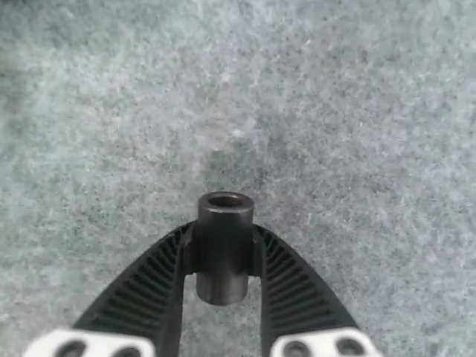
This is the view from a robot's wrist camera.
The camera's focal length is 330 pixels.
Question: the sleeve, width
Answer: 2 centimetres or so.

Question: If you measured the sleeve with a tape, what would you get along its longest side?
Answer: close to 4 centimetres

